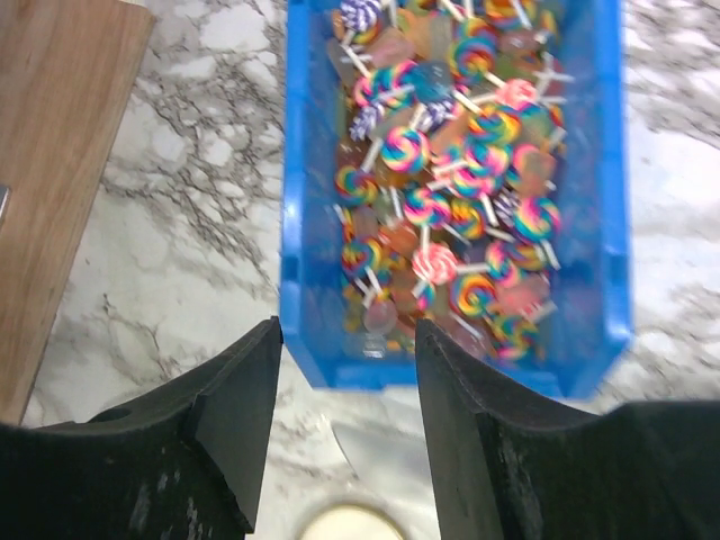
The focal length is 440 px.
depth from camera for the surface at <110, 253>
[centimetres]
The depth is 34.9 cm.
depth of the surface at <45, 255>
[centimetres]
It's roughly 34.9 cm from the lens.
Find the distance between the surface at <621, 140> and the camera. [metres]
The camera is 0.184 m from the surface at <621, 140>.
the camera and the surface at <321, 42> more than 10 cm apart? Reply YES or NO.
YES
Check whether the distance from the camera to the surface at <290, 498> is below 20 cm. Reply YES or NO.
NO
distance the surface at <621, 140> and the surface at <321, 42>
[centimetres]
About 15.3 cm.
